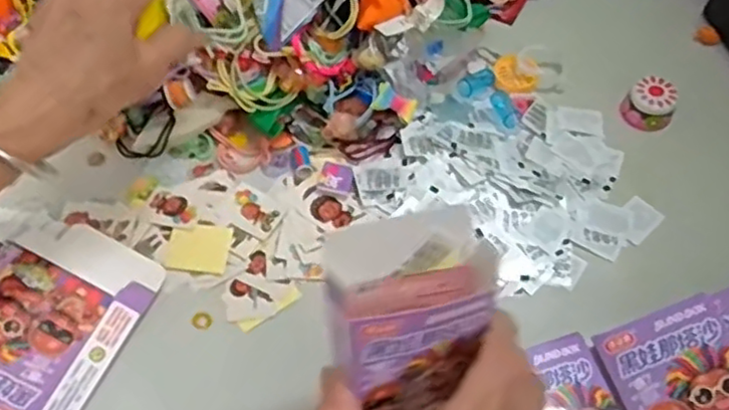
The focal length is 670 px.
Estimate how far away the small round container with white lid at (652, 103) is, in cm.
47.2
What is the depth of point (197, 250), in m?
0.42
